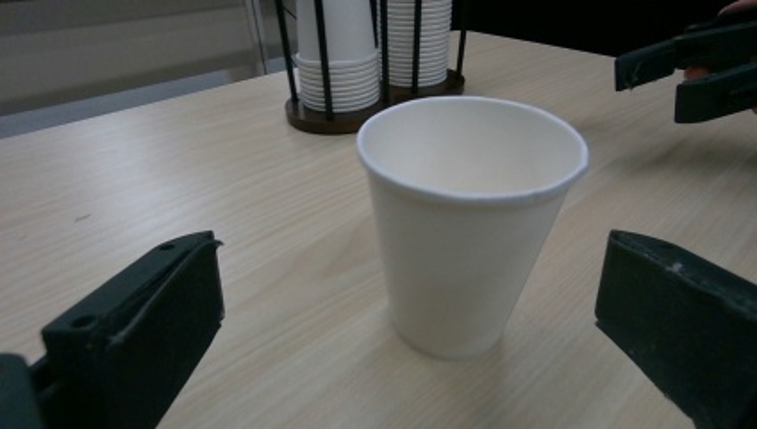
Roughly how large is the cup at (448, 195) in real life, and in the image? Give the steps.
Real span ≈ 10.0 cm
Edge pixels: (389, 311), (498, 100)
Span in pixels = √((498 - 389)² + (311 - 100)²) = 237 px
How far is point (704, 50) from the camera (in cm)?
26.1
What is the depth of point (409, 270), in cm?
14.0
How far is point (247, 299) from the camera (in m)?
0.20
